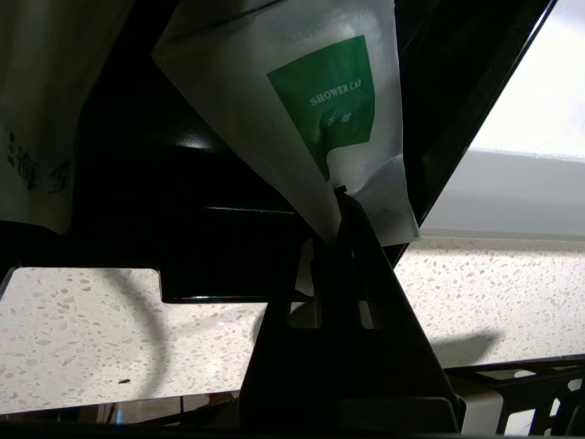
More than 0.2 metres between the camera and the shower-cap sachet located at (x=318, y=114)? (yes/no)
No.
depth of pixel (x=207, y=334)
Give it in meters. Just the number.
0.22
Say whether pixel (x=461, y=312) is located less than 0.1 metres from the camera that shot this. (yes/no)
No.
How far away does pixel (x=472, y=176) sit from the point where this was shot in meters? Just the number.
0.31
Depth check: is pixel (x=242, y=52) in front of pixel (x=535, y=99) from the camera's point of view? (yes/no)
Yes.
Now determine: pixel (x=211, y=314) or pixel (x=303, y=45), which is farther from the camera?
pixel (x=211, y=314)
